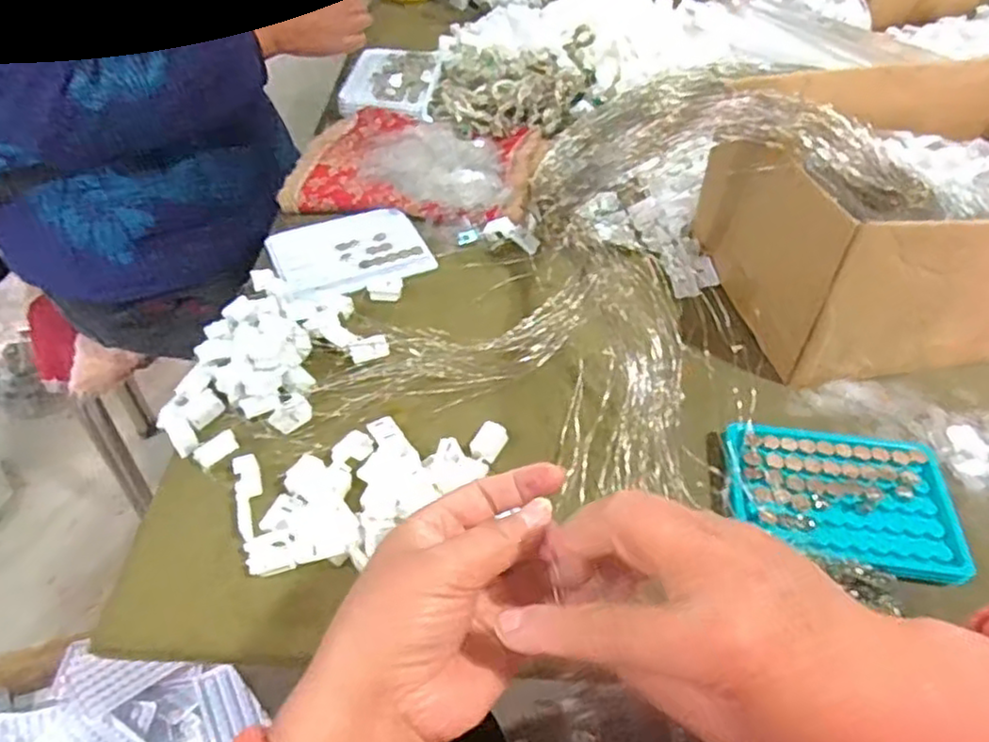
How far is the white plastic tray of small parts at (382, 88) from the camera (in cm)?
80.6
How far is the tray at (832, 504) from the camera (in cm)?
43.6
